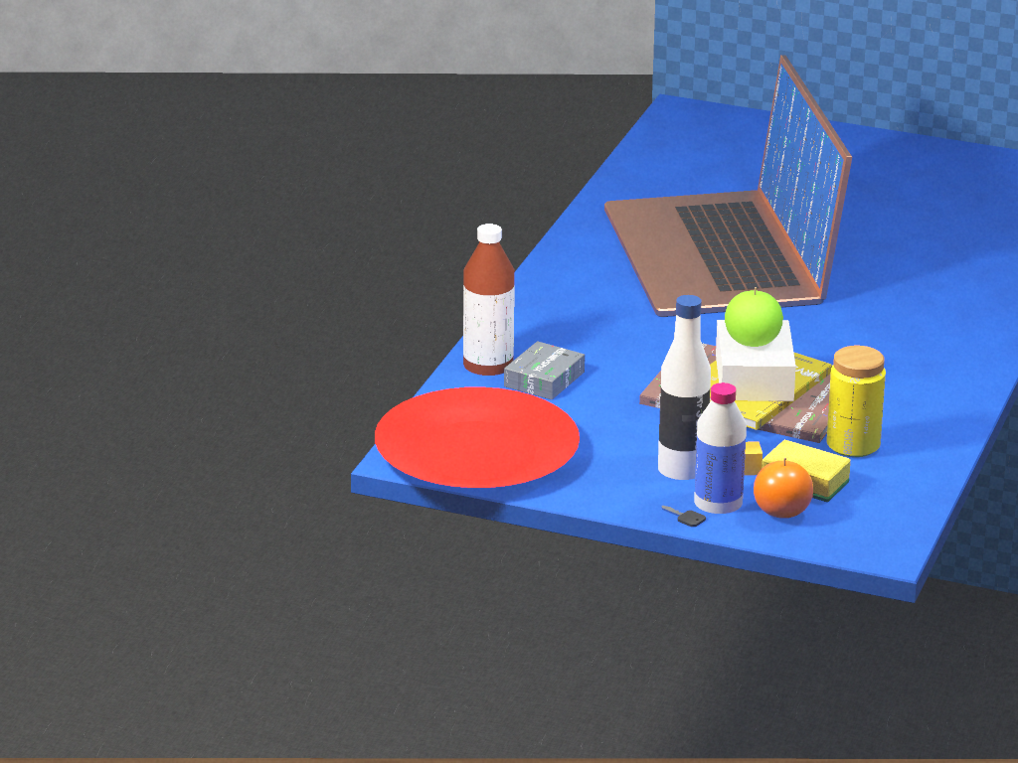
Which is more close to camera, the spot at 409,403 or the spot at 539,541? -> The spot at 409,403
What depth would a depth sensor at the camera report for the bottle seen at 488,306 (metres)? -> 4.49 m
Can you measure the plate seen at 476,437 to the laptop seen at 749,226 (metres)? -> 0.70 m
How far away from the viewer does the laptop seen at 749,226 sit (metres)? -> 4.90 m
